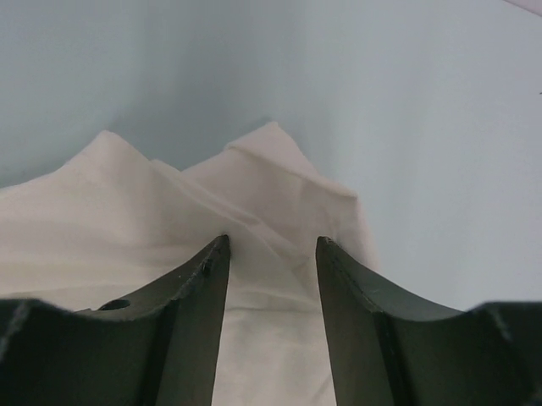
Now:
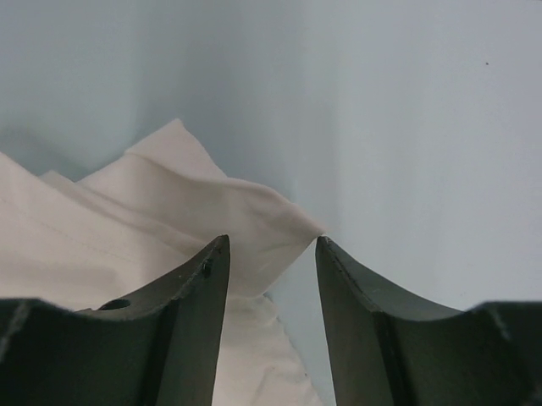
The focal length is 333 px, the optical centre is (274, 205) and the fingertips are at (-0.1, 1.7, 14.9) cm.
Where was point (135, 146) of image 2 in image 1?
[236, 141]
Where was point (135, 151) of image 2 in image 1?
[236, 146]
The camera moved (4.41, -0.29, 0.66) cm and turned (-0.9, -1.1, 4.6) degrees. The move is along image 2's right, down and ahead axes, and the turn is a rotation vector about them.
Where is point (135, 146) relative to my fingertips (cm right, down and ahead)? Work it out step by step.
Match in image 1: (236, 141)
Lens distortion: small
Corrected for the turn = (236, 141) rotated by (0.9, 1.1, -4.6) degrees = (237, 139)
Parallax in x = 237 - 135 = 102 px
Pixels from centre = 237 - 274 = -37 px
Depth = (focal length * move right - pixels from centre * move ahead) / parallax = (333 * 4.41 - (-37) * 0.66) / 102 = (1468.53 - (-24.42)) / 102 = 1492.95 / 102 = 14.6 cm
Right of the camera = (x - centre x) * depth / focal length = (135 - 274) * 14.6 / 333 = -6.1 cm
Down from the camera = (y - centre y) * depth / focal length = (146 - 205) * 14.6 / 333 = -2.6 cm
Offset = (right, down, depth) - fingertips = (-6.1, -2.6, 14.6) - (-0.1, 1.7, 14.9) = (-6.0, -4.3, -0.3) cm
Between the fingers? no
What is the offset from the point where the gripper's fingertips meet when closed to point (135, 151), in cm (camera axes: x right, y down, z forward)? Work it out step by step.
Match in image 1: (236, 146)
Lens distortion: small
Corrected for the turn = (236, 146) rotated by (0.9, 1.1, -4.6) degrees = (238, 144)
Parallax in x = 238 - 135 = 103 px
Pixels from centre = 238 - 274 = -36 px
Depth = (focal length * move right - pixels from centre * move ahead) / parallax = (333 * 4.41 - (-36) * 0.66) / 103 = (1468.53 - (-23.76)) / 103 = 1492.29 / 103 = 14.5 cm
Right of the camera = (x - centre x) * depth / focal length = (135 - 274) * 14.5 / 333 = -6.1 cm
Down from the camera = (y - centre y) * depth / focal length = (151 - 205) * 14.5 / 333 = -2.4 cm
Offset = (right, down, depth) - fingertips = (-6.1, -2.4, 14.5) - (-0.1, 1.7, 14.9) = (-6.0, -4.1, -0.4) cm
Between the fingers? no
